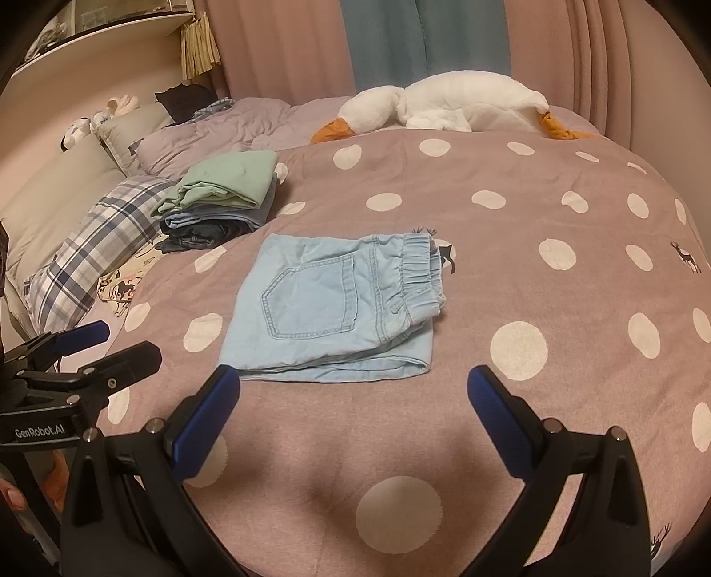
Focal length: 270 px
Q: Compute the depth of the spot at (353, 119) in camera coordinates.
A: Roughly 697 mm.
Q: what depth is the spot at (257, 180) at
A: Roughly 471 mm.
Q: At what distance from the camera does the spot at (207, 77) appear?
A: Roughly 1143 mm.
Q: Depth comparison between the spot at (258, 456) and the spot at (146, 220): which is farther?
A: The spot at (146, 220).
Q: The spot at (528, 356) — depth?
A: Roughly 234 mm.
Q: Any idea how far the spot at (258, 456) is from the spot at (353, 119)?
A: Roughly 828 mm.
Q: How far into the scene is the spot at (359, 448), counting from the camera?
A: Roughly 206 mm.
